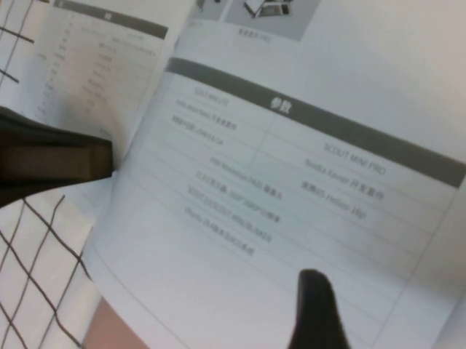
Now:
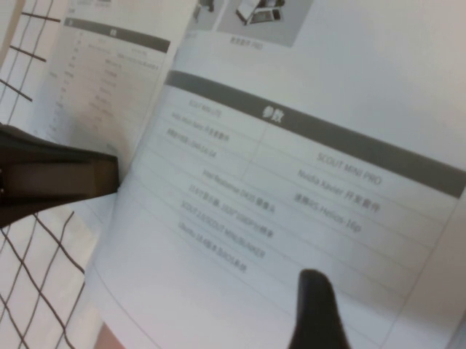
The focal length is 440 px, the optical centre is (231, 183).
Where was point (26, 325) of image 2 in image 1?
[14, 308]
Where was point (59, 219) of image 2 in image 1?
[49, 203]
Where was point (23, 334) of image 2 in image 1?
[11, 318]
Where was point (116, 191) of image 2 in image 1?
[110, 176]
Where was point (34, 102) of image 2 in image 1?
[21, 84]
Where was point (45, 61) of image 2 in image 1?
[33, 42]
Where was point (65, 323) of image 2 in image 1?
[57, 306]
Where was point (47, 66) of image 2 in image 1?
[35, 47]
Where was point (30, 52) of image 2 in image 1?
[16, 32]
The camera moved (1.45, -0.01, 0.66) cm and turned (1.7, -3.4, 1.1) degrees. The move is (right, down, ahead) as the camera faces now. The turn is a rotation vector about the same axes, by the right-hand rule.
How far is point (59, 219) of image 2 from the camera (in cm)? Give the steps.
Same point in image 1: (49, 203)
Lens distortion: small
With the camera's turn undone = (49, 203) rotated by (-1.7, 3.4, -1.1) degrees = (79, 219)
Shift in x = 79 - 59 = 20 px
Pixels from centre = 79 - 231 = -152 px
Depth = (focal length * move right - pixels from centre * move ahead) / shift = (440 * 1.45 - (-152) * 0.66) / 20 = (638 - (-100.32)) / 20 = 738.32 / 20 = 36.9 cm
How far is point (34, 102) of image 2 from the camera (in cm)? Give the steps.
Same point in image 1: (21, 84)
Lens distortion: small
With the camera's turn undone = (21, 84) rotated by (-1.7, 3.4, -1.1) degrees = (52, 104)
Shift in x = 52 - 34 = 18 px
Pixels from centre = 52 - 231 = -179 px
Depth = (focal length * move right - pixels from centre * move ahead) / shift = (440 * 1.45 - (-179) * 0.66) / 18 = (638 - (-118.14)) / 18 = 756.14 / 18 = 42.0 cm
